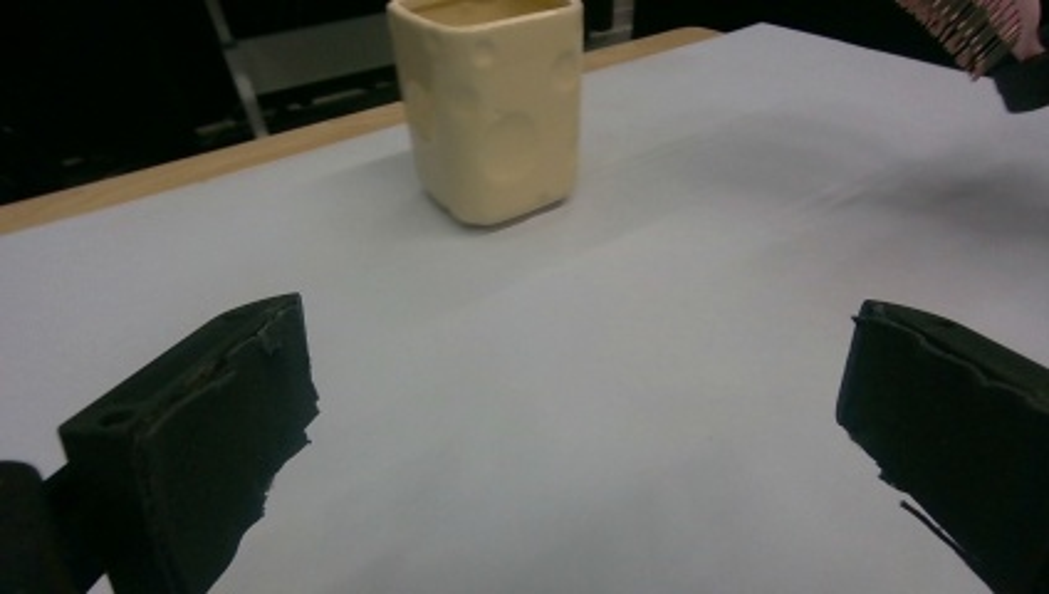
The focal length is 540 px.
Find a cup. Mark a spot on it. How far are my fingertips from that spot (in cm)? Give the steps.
Where the fingertips would meet: pixel (570, 333), depth ≈ 11.4 cm
Cup: pixel (486, 53), depth ≈ 24.6 cm
Ahead = object depth - fingertip depth = 24.6 - 11.4 = 13.2 cm
Right of the fingertips ≈ -2.7 cm
Down from the fingertips ≈ -12.0 cm
Distance = √(ahead² + right² + down²) = √(13.2² + (-2.7)² + (-12.0)²) = 18.0 cm
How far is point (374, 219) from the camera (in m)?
0.328
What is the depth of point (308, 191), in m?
0.357
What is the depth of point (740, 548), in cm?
17.4
